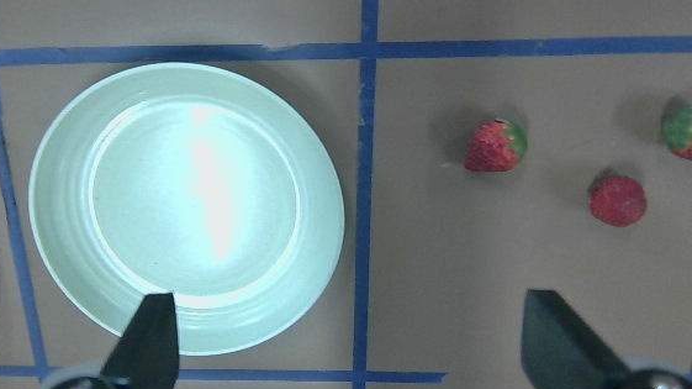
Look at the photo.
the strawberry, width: 0.029 m.
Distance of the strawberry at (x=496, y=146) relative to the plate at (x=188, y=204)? 0.194 m.
